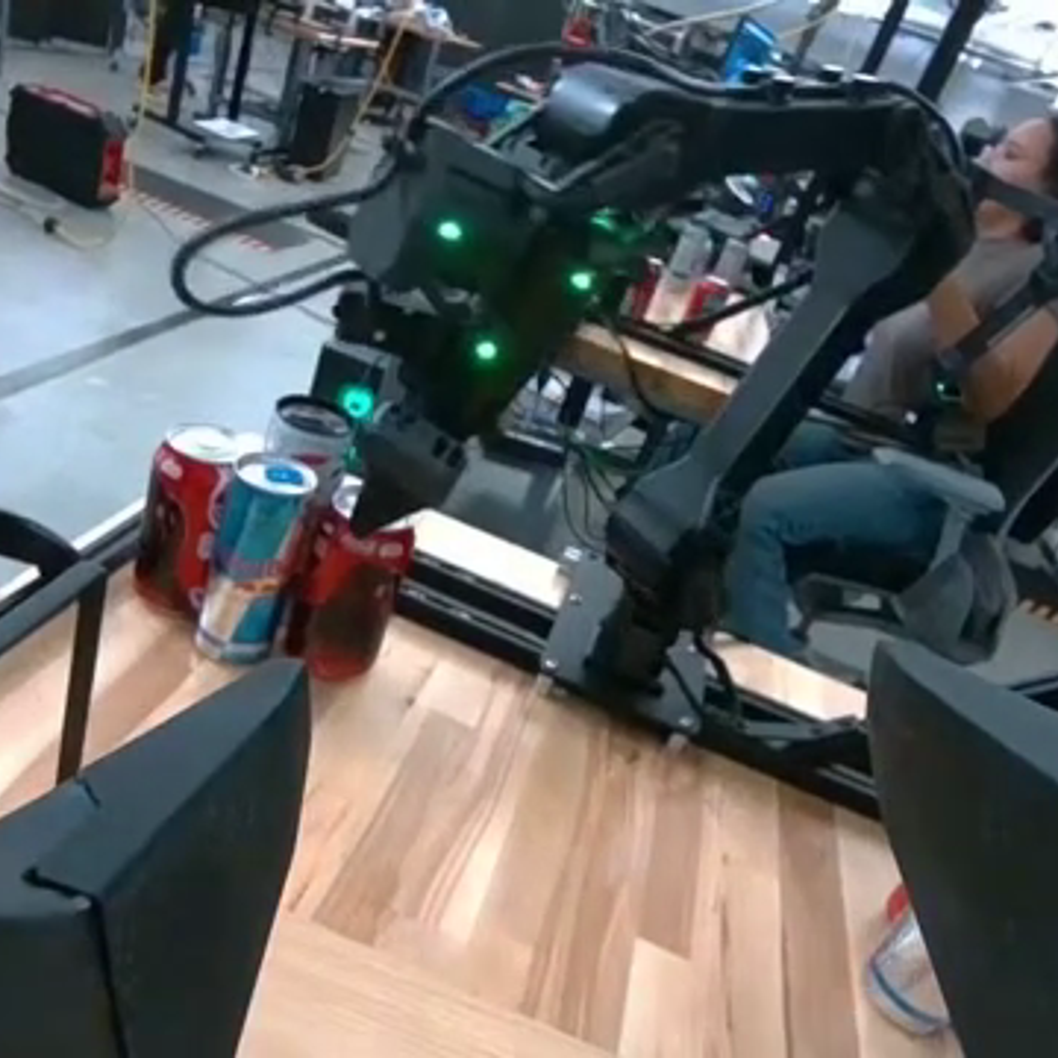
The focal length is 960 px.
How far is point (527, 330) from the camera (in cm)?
48.9
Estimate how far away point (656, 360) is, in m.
1.73
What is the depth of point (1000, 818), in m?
0.08
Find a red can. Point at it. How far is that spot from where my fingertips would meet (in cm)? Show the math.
Where the fingertips would meet: pixel (561, 703), depth ≈ 11.0 cm
Red can: pixel (195, 456), depth ≈ 60.6 cm
Forward = object depth - fingertip depth = 60.6 - 11.0 = 49.6 cm
Right of the fingertips ≈ -18.7 cm
Down from the fingertips ≈ -7.0 cm
Straight-line distance = sqrt(forward^2 + right^2 + down^2) = sqrt(49.6^2 + (-18.7)^2 + (-7.0)^2) = 53.5 cm
